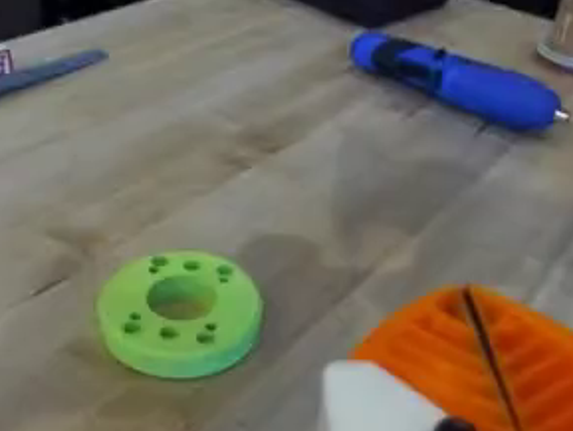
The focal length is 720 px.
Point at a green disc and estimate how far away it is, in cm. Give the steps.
Pixel: (177, 302)
Endpoints: (98, 314), (260, 314)
Size in pixels = 260 - 98 = 162 px
Actual size: about 8.6 cm
Depth = focal length * actual size / size in pixels = 720 * 8.6 / 162 = 38.2 cm
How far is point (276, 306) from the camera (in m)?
0.428
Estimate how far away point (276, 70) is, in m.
0.700
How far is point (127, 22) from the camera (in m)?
0.765
